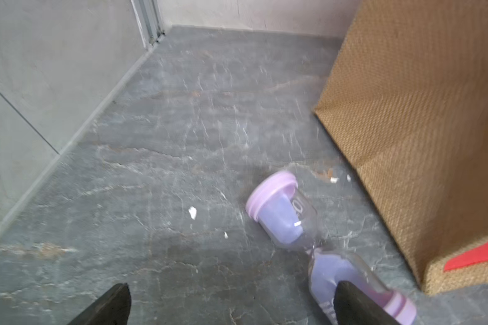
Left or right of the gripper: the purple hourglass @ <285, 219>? right
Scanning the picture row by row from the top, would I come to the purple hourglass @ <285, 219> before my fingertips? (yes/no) yes
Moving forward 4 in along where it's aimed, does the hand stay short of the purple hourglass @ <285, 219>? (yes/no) no
